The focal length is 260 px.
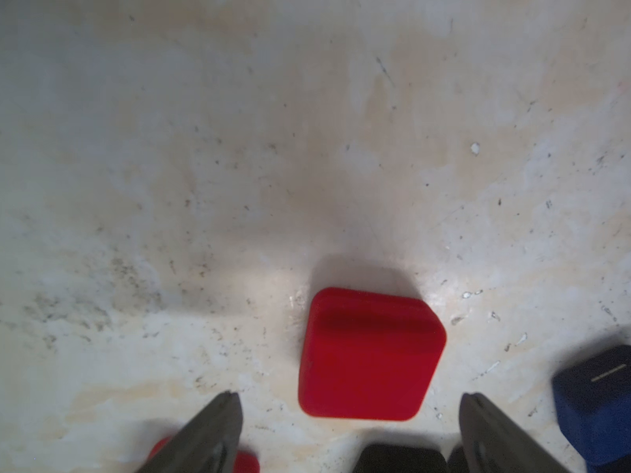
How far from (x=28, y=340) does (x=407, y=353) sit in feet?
0.52

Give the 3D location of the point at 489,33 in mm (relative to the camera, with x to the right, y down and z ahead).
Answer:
(60, -65, 89)

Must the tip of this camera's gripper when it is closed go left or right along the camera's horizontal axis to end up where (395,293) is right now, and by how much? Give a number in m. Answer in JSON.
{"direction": "right", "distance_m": 0.029}

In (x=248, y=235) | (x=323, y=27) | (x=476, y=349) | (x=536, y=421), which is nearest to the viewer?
(x=323, y=27)

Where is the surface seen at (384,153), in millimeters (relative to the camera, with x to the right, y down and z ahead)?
(27, -30, 101)

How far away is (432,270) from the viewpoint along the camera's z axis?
0.387 ft

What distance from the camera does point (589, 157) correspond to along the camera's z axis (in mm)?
103

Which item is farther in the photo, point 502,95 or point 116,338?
point 116,338

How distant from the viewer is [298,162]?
0.10m

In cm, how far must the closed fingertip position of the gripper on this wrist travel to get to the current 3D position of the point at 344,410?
2.8

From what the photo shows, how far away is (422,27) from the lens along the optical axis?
0.290ft

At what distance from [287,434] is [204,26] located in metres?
0.18

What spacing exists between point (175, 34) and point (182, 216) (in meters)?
0.06

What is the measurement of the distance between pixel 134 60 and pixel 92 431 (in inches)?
6.34

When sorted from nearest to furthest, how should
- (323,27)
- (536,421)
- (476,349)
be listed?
(323,27) → (476,349) → (536,421)

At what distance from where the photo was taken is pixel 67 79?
0.303 feet

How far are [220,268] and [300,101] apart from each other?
0.226 ft

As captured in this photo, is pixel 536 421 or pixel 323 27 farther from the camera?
pixel 536 421

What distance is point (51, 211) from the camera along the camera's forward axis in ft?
0.34

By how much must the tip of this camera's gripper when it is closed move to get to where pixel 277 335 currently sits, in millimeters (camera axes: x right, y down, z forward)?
(-28, -11, 34)

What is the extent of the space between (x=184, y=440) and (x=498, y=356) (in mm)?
153

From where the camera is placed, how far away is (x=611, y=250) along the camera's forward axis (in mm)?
117

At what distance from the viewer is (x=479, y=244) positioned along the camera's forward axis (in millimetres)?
114

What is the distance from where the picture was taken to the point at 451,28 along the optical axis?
3.48 inches

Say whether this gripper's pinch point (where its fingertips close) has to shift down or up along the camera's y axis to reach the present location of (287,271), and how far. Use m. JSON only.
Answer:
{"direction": "up", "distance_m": 0.041}

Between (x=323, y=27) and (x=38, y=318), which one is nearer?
(x=323, y=27)

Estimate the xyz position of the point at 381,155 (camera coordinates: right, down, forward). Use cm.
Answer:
(2.6, -2.9, 10.1)
